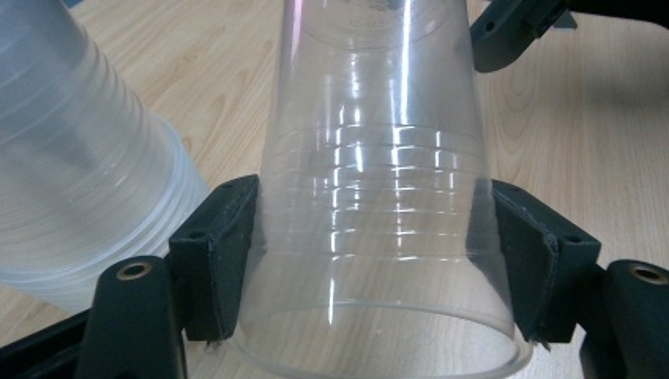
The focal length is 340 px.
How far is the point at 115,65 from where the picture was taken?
0.314m

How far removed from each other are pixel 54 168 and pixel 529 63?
0.330 meters

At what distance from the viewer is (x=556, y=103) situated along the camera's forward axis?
260 millimetres

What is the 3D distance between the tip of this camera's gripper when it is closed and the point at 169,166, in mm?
68

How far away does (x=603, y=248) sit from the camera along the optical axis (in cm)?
18.9

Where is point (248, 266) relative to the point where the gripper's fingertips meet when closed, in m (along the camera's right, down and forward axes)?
(-0.032, 0.013, -0.025)

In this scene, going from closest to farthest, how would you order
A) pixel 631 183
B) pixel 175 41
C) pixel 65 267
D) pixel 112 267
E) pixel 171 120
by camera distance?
1. pixel 112 267
2. pixel 65 267
3. pixel 631 183
4. pixel 171 120
5. pixel 175 41

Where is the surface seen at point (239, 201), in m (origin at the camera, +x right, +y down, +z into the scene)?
(-0.024, 0.003, 0.088)

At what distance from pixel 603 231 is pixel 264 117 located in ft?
0.768

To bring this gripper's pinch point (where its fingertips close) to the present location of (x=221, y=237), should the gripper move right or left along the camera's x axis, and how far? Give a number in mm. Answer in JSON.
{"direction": "left", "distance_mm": 35}

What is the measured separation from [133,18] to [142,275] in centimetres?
40.0

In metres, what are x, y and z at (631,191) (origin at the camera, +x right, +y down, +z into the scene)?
(0.185, 0.002, 0.210)

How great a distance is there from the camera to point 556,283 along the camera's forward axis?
0.065m

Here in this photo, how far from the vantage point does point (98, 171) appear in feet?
0.296

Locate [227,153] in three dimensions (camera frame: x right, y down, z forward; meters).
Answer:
(-0.075, -0.025, 0.243)

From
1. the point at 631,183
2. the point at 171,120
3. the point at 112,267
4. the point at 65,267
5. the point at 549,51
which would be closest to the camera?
the point at 112,267

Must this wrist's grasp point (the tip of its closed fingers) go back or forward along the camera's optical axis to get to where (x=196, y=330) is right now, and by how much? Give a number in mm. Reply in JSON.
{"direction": "back", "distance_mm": 38}

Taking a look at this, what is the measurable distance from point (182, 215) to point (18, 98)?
58 millimetres

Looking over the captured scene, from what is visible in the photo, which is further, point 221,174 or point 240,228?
point 221,174

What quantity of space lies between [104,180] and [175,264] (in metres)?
0.040

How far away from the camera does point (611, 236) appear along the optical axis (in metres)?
0.193

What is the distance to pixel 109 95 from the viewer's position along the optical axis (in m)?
0.093

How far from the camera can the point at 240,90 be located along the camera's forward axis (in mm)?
284

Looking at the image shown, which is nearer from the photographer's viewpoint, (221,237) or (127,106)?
(221,237)

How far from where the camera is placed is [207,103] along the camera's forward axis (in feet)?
0.908

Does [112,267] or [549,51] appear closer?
[112,267]
